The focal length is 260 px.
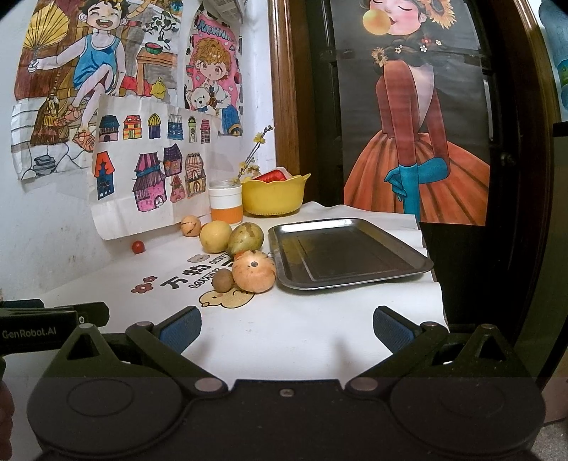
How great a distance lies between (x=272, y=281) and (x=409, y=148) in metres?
0.854

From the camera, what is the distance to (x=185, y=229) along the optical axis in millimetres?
543

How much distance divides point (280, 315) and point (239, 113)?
2.238 feet

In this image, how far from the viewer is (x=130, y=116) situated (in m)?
0.389

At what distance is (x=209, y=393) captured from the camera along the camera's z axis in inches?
2.03

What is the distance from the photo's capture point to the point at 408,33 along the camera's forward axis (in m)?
0.715

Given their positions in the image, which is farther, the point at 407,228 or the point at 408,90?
the point at 408,90

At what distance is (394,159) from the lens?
35.88 inches

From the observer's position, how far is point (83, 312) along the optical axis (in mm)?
136

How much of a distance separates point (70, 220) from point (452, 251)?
1198mm

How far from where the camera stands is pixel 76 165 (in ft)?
1.033

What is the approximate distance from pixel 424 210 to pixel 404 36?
71.9 centimetres

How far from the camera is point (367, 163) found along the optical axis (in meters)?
0.952

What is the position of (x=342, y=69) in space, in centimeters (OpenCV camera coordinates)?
(21.8, -68.7, 85.9)

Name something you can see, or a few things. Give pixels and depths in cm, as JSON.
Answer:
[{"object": "bare metal tray", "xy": [355, 227], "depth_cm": 55.6}, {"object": "tan round fruit", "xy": [254, 270], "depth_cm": 29.3}, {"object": "yellow fruit", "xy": [216, 237], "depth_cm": 43.4}, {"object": "greenish fruit", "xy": [246, 238], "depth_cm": 40.3}]

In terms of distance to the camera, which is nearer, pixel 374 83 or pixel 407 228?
pixel 407 228

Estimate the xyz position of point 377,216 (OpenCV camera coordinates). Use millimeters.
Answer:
(243, -76, 679)

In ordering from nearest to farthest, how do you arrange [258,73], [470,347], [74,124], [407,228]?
[470,347]
[74,124]
[407,228]
[258,73]
